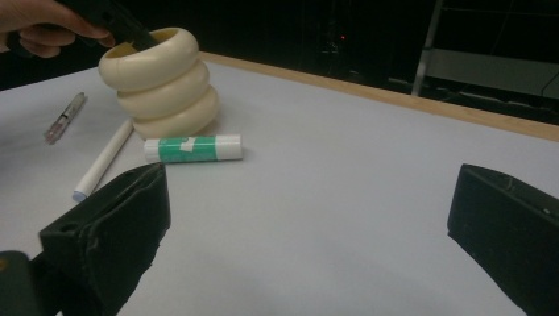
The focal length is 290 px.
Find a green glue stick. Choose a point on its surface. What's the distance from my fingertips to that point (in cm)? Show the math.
Where the fingertips would meet: at (301, 174), depth ≈ 11.2 cm
Green glue stick: at (202, 148), depth ≈ 28.5 cm
Forward = object depth - fingertip depth = 28.5 - 11.2 = 17.3 cm
Right of the fingertips ≈ -8.5 cm
Down from the fingertips ≈ -1.6 cm
Total distance = sqrt(forward^2 + right^2 + down^2) = sqrt(17.3^2 + (-8.5)^2 + (-1.6)^2) = 19.3 cm
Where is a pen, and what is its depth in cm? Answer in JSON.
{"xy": [53, 134], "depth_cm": 33.7}
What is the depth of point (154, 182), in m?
0.077
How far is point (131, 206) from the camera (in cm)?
6.7
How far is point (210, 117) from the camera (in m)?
0.322
